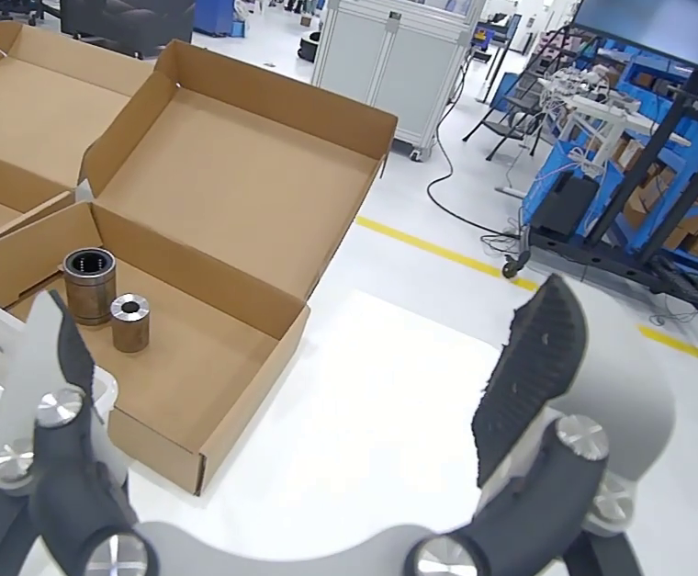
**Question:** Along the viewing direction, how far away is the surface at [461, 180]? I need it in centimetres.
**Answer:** 297.1 cm

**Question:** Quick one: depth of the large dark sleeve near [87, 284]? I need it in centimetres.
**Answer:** 41.8 cm

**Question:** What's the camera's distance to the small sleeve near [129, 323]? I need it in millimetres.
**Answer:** 418 mm

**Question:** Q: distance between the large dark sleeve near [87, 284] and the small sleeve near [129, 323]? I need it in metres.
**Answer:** 0.061 m

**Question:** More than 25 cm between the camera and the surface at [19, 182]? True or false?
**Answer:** true

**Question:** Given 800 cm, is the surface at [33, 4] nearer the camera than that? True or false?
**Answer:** true

